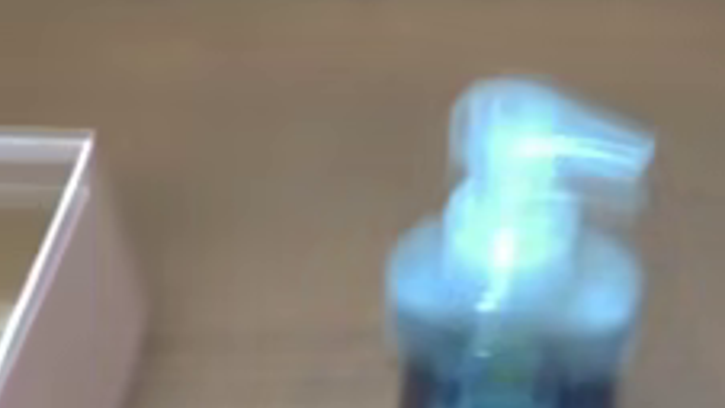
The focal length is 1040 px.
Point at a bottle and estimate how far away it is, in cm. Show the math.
Location: (511, 268)
Opposite edges: (389, 265), (640, 296)
Apparent size = sqrt((640 - 389)**2 + (296 - 265)**2) = 253 px
True size ~ 7.9 cm
Distance from the camera = focal length * true size / apparent size = 1040 * 7.9 / 253 = 32.5 cm
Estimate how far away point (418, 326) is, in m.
0.340
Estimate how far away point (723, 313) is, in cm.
42.5
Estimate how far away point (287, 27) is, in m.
0.612
